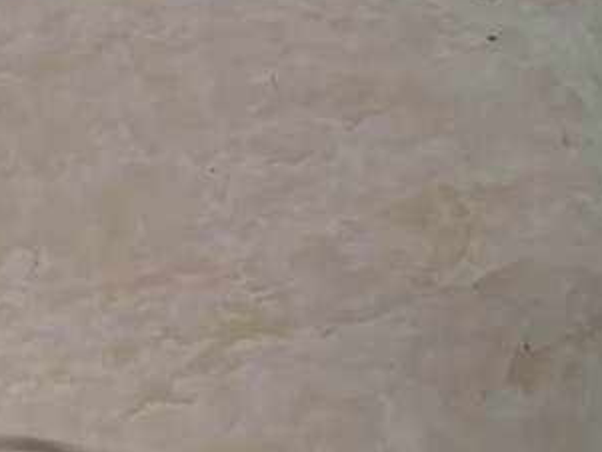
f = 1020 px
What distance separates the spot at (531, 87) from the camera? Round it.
Roughly 47cm.
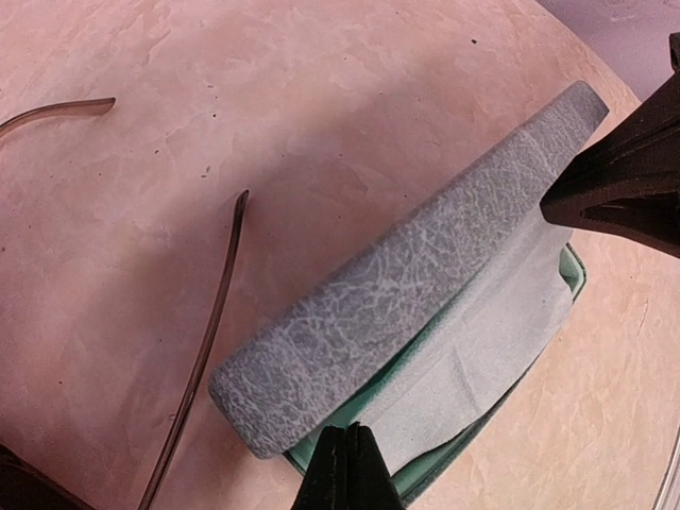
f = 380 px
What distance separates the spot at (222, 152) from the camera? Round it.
Roughly 15cm.
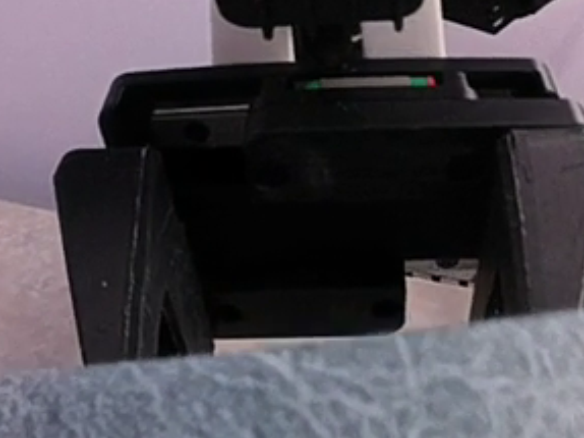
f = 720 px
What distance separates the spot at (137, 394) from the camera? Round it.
Roughly 5cm.
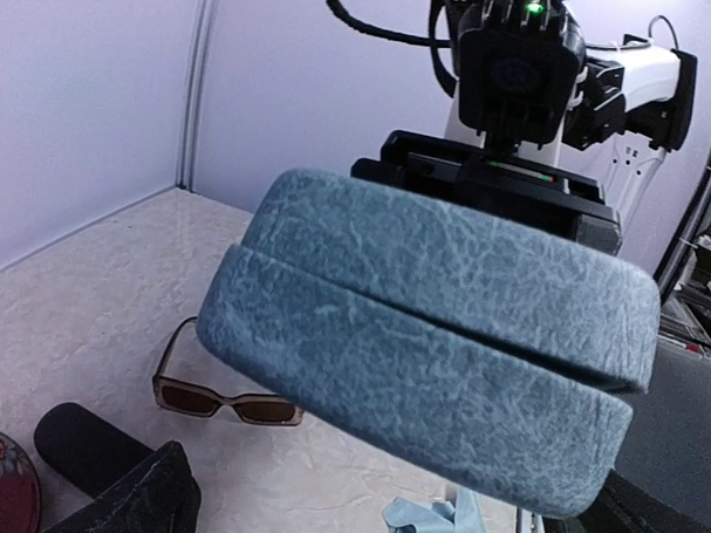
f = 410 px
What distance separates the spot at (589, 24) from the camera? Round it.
Roughly 54cm.
